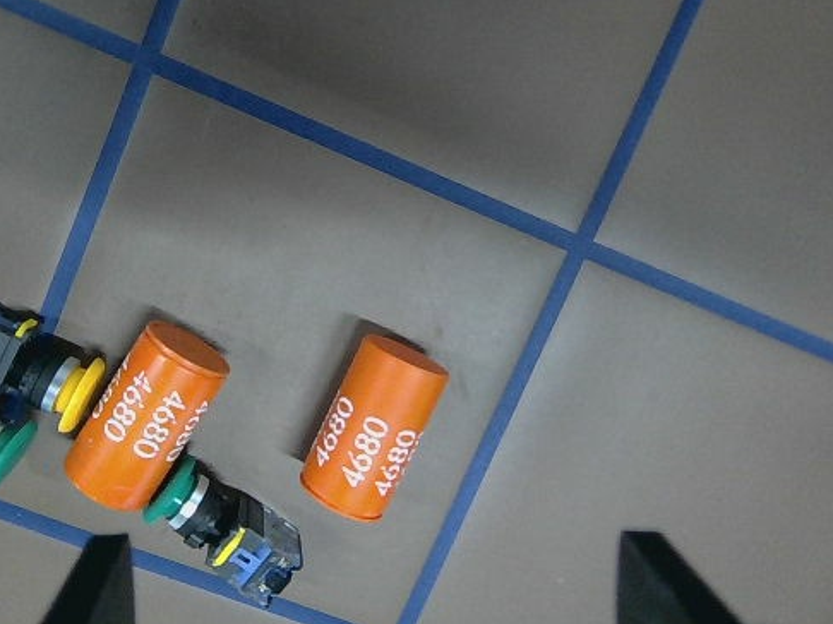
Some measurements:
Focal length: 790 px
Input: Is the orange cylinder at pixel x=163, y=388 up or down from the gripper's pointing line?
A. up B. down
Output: B
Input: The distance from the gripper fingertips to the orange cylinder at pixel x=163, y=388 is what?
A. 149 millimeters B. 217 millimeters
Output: B
